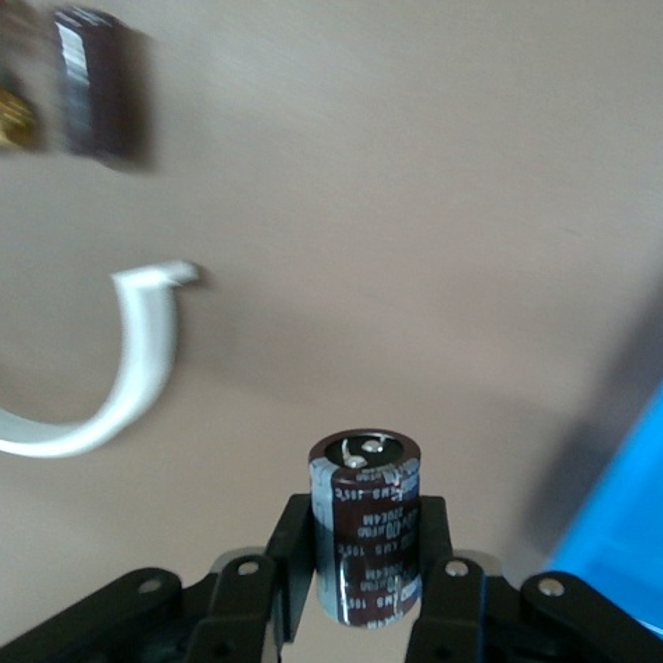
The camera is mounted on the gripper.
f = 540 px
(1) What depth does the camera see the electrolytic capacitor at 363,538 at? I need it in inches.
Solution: The distance from the camera to the electrolytic capacitor at 363,538 is 5.4 in.
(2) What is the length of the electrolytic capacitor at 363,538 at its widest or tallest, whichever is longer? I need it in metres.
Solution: The physical length of the electrolytic capacitor at 363,538 comes to roughly 0.052 m.
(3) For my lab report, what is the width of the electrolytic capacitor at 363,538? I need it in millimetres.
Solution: The electrolytic capacitor at 363,538 has a width of 27 mm.
